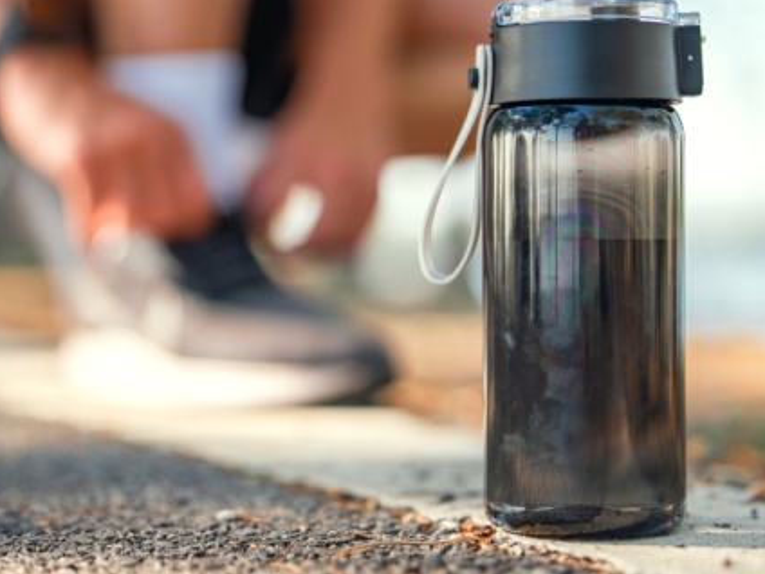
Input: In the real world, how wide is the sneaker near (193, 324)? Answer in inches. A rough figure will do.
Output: That'd be about 5 inches.
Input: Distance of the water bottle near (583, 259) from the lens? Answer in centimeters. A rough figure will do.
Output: Roughly 81 centimeters from the viewpoint.
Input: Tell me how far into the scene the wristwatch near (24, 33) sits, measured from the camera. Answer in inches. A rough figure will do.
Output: Somewhere near 45 inches.
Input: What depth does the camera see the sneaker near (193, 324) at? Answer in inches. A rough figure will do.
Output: It's roughly 45 inches from the lens.
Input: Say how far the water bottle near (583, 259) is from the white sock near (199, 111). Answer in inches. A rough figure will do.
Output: Somewhere around 16 inches.
